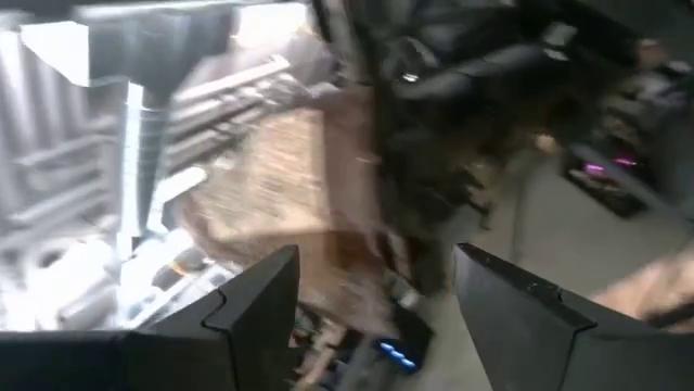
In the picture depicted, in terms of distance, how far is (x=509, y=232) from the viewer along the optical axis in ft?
11.804

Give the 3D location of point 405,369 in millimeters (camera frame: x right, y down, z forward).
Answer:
(549, 1676, 3439)

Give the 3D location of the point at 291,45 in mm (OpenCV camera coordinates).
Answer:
(-582, -1541, 3509)

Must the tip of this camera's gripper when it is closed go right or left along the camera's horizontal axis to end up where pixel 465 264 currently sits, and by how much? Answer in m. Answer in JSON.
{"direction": "right", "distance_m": 0.022}

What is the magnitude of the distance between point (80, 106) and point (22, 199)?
69.5 centimetres

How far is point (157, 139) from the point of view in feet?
7.130

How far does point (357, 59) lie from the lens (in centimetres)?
15.6

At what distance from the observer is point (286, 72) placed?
148.18 inches

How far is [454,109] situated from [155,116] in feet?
7.362

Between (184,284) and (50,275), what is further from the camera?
(184,284)

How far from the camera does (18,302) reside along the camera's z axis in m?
2.592

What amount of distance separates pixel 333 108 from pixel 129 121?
2270 millimetres

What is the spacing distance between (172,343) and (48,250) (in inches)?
132.89

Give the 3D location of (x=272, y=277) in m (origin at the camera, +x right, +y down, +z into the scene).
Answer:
(-0.017, 0.018, 0.079)

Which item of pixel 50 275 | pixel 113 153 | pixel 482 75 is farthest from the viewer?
pixel 50 275

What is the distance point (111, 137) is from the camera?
2.349 m

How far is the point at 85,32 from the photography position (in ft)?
4.412

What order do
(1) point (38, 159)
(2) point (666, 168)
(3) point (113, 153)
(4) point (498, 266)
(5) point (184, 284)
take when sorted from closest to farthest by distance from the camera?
(4) point (498, 266), (2) point (666, 168), (1) point (38, 159), (3) point (113, 153), (5) point (184, 284)

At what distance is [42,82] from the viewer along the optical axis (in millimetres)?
1758

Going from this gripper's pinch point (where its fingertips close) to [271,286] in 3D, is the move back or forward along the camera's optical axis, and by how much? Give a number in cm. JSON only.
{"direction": "back", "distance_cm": 3.3}

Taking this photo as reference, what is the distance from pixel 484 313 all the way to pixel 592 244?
8.786ft

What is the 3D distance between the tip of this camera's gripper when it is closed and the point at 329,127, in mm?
68

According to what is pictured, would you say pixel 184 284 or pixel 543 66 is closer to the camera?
pixel 543 66

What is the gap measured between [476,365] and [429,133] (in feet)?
9.416

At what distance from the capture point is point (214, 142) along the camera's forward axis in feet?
11.582

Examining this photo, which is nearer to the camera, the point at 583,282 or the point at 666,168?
the point at 666,168

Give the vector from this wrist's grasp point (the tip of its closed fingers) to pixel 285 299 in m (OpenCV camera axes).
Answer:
(-0.026, 0.006, -0.023)
